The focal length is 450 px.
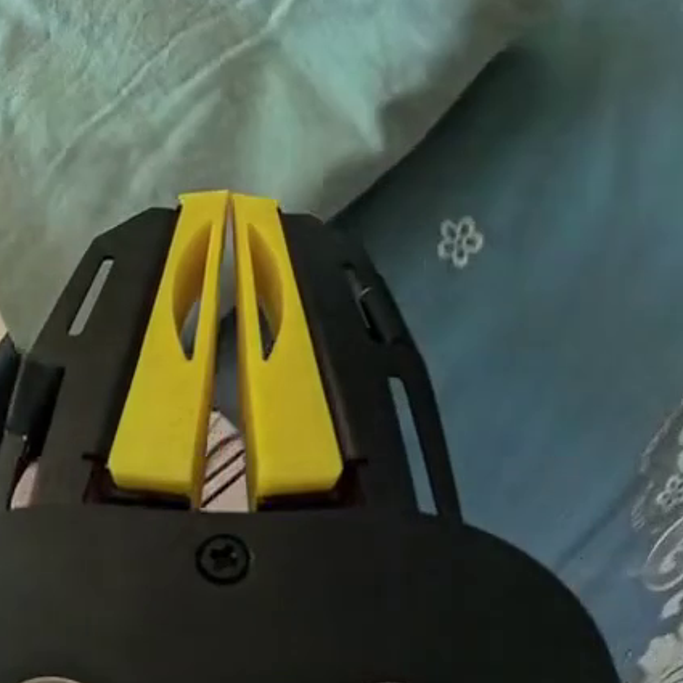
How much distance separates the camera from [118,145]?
0.220 metres

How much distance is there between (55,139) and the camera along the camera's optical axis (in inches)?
8.92

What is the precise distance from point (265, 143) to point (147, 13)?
120 millimetres

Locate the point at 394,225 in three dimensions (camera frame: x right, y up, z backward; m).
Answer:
(0.027, 0.056, -0.222)

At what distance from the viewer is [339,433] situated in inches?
2.94

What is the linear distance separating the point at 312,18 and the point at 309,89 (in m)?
0.036

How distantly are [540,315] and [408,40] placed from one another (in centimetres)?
13.9

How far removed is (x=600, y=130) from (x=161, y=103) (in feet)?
0.760

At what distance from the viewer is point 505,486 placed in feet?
0.762

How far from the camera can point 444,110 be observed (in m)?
0.188

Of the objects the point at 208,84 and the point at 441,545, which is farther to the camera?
the point at 208,84

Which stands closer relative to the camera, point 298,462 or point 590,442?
point 298,462

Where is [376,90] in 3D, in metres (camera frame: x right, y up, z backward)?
(0.020, 0.109, -0.181)

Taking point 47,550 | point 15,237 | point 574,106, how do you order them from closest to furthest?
point 47,550
point 574,106
point 15,237

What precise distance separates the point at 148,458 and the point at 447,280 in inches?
7.13

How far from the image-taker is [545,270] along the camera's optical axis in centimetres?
20.7

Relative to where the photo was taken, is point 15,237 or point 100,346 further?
point 15,237

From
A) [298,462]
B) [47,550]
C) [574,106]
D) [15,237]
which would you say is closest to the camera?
[47,550]

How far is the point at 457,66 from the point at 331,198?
0.084 meters

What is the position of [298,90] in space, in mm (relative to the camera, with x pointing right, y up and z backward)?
(-17, 120, -196)

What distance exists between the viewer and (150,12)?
199mm

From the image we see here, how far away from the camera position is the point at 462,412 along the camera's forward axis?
0.231 meters

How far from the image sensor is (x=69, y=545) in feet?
0.155
